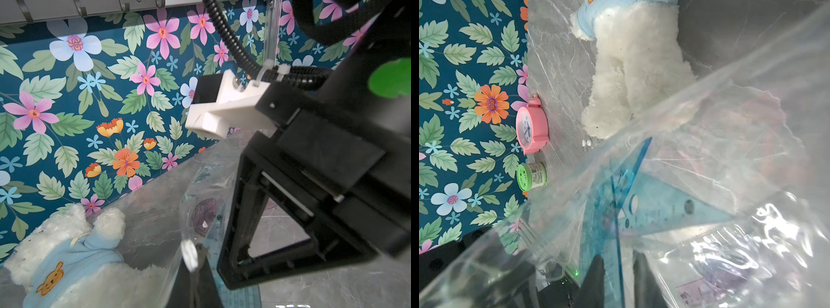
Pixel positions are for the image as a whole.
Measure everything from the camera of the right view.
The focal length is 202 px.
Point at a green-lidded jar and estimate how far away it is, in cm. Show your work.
Position in the image: (531, 177)
Endpoints: (517, 178), (546, 174)
Size in the image = sqrt((546 - 517)^2 + (178 - 174)^2) = 29 px
Real size ≈ 7.9 cm
Depth = focal length * real size / size in the image = 202 * 7.9 / 29 = 55.0 cm
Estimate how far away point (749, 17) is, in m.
0.212
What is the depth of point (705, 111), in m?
0.250
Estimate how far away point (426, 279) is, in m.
0.124
